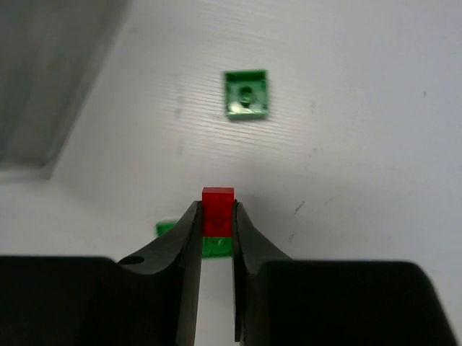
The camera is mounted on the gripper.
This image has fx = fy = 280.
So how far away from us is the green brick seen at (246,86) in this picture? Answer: The camera is 19.9 centimeters from the green brick seen at (246,86).
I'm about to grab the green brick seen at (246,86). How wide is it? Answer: 3.0 centimeters or so.
